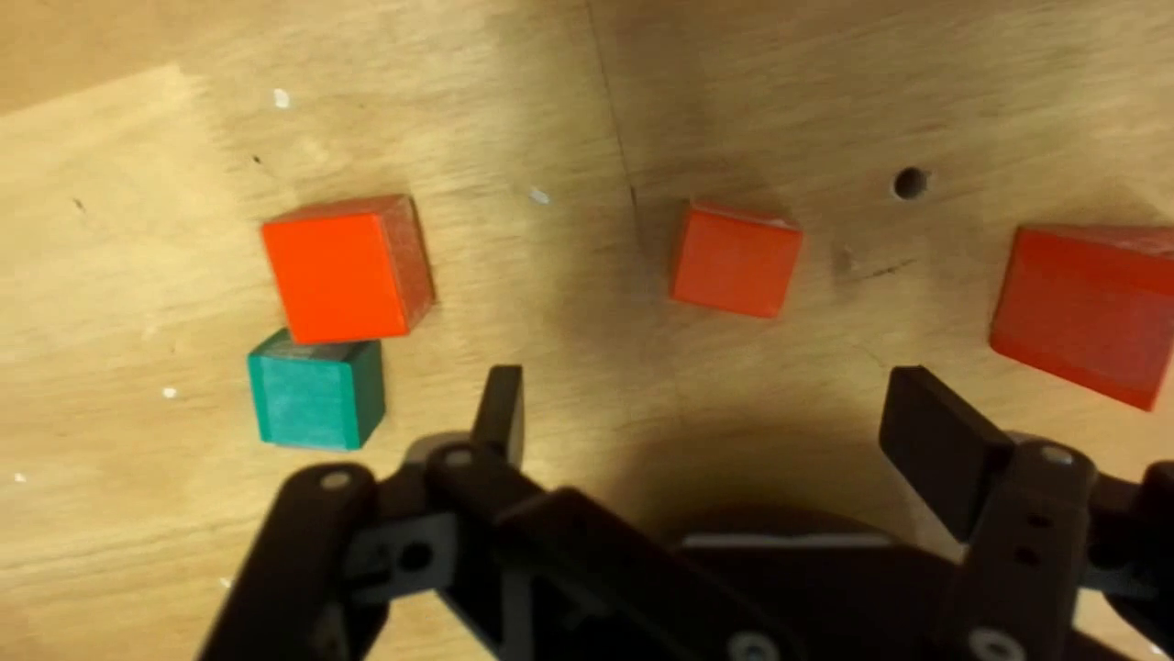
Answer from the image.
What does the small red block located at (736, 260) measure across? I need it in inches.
About 1.3 in
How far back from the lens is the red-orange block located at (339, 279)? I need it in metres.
About 0.194 m
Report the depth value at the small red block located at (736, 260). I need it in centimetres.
About 19.2 cm
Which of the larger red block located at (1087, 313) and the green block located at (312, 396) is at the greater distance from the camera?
The green block
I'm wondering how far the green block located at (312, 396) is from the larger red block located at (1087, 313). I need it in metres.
About 0.226 m
